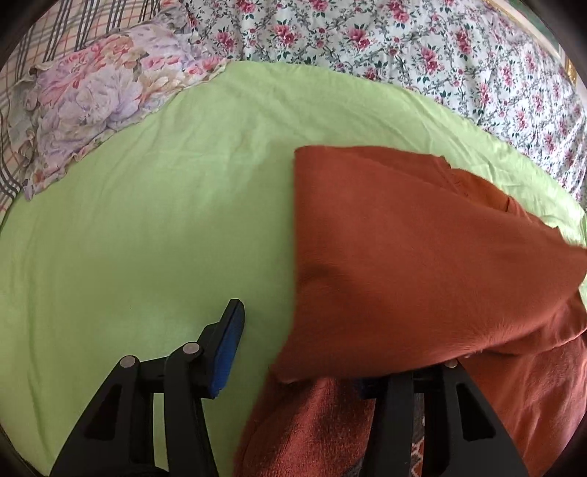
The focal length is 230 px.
range to the light green sheet at (165, 205) - 17.7 cm
the rust-orange garment at (410, 257) or point (214, 204) nearer camera - the rust-orange garment at (410, 257)
farther of point (300, 273) and point (289, 236) - point (289, 236)
